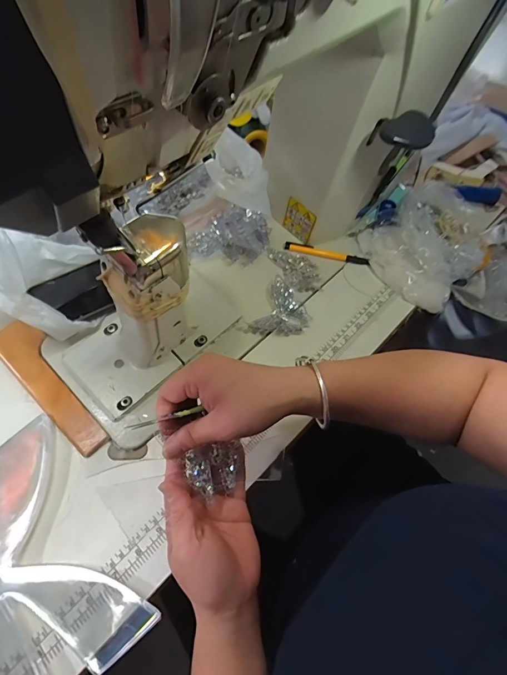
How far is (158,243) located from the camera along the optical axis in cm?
30.5

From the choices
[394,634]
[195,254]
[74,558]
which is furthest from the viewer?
[195,254]

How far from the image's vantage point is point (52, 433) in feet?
1.33

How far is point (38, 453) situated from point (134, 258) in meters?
0.25

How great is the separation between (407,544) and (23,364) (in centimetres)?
42.7

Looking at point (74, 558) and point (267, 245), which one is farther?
point (267, 245)

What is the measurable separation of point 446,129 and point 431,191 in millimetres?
253

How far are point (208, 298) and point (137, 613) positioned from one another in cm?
33.7

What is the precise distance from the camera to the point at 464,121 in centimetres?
65.9

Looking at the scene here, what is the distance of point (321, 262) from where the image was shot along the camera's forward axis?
0.54 meters

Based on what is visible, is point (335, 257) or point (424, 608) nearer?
point (424, 608)

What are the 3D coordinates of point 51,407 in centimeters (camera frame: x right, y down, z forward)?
(-22.6, 7.8, 41.1)

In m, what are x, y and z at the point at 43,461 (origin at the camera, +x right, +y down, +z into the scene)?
(-0.223, 0.132, 0.390)

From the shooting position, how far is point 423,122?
37.1cm

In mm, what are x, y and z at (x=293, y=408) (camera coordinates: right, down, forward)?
(32, 56, 290)

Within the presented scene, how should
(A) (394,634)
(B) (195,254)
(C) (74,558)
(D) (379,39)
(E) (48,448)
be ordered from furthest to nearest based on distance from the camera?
1. (B) (195,254)
2. (E) (48,448)
3. (C) (74,558)
4. (D) (379,39)
5. (A) (394,634)

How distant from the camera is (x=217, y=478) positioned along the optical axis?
33.3 centimetres

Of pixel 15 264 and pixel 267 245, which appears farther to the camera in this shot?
pixel 267 245

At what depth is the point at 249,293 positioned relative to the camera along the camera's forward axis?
19.76 inches

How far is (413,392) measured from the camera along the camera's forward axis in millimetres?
317

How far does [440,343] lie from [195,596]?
0.55 metres

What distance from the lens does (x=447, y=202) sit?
20.94 inches

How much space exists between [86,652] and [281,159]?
543 millimetres
